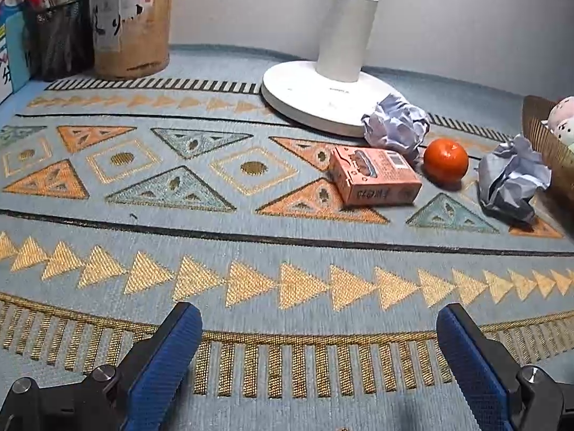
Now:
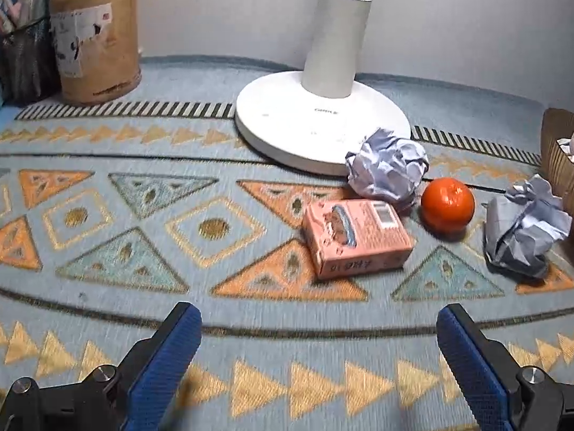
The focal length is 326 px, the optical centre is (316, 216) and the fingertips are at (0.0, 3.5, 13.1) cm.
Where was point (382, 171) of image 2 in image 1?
[394, 125]
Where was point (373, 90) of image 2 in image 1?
[377, 79]
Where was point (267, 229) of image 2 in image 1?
[299, 170]
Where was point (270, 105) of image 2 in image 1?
[292, 82]
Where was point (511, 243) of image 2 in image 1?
[501, 189]
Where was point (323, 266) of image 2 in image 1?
[351, 191]
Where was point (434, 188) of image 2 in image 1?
[434, 145]
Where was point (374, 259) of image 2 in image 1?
[391, 190]
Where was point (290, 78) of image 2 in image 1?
[305, 65]
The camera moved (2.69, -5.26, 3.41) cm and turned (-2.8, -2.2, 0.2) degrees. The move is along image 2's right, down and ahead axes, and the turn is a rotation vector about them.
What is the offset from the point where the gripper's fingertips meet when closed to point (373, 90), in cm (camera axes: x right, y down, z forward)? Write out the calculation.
In image 1: (377, 79)
Lens distortion: too large to triangulate
Estimated depth: about 32.6 cm
Right of the camera: about 6.2 cm
Down from the camera: about -13.5 cm
From the fingertips = (right, down, depth) - fingertips = (6.2, -13.5, 32.6) - (0.0, 3.5, 13.1) = (6.2, -17.0, 19.5) cm
Would the fingertips close on that exact spot? no
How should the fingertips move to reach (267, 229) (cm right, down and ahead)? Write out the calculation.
In image 1: (299, 170)
Lens distortion: small
With the camera's turn undone = (299, 170) rotated by (2.8, 2.2, -0.2) degrees = (311, 154)
Parallax in y = 154 - 229 = -75 px
Pixels from centre = 154 - 216 = -62 px
Depth = (focal length * move down - pixels from centre * move ahead) / parallax = (326 * (-5.26) - (-62) * 3.41) / (-75) = (-1714.76 - (-211.42)) / (-75) = -1503.34 / (-75) = 20.0 cm
Right of the camera = (x - centre x) * depth / focal length = (267 - 316) * 20.0 / 326 = -3.0 cm
Down from the camera = (y - centre y) * depth / focal length = (229 - 216) * 20.0 / 326 = 0.8 cm
From the fingertips = (right, down, depth) - fingertips = (-3.0, 0.8, 20.0) - (0.0, 3.5, 13.1) = (-3.0, -2.7, 6.9) cm
Would the fingertips close on that exact spot? no
